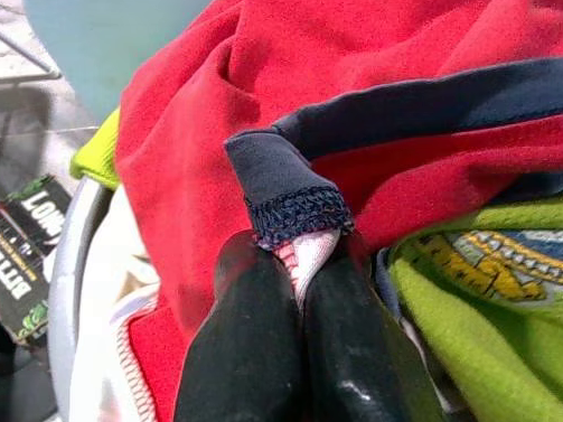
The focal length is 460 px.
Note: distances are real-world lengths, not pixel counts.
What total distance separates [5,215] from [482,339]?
2.384 ft

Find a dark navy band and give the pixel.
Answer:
(432,103)

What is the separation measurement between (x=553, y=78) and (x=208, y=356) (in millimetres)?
105

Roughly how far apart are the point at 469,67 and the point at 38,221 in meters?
0.681

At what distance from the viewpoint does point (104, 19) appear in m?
0.250

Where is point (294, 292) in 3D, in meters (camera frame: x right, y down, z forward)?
(0.002, 0.013, 0.071)

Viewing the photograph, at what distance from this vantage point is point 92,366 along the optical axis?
140 mm

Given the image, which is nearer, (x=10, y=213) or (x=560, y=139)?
(x=560, y=139)

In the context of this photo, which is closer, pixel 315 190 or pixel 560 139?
pixel 315 190

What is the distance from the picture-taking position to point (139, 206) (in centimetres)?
14.7

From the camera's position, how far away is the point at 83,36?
25.3 centimetres

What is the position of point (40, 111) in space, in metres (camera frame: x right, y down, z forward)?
(-0.499, -0.206, 0.916)

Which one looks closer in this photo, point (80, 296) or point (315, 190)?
point (315, 190)

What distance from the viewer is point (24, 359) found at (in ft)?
2.289

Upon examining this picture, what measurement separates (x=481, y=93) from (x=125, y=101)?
0.120 metres

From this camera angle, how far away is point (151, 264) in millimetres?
154

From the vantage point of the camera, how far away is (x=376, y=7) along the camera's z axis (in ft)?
0.474

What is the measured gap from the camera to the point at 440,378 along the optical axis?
106 millimetres
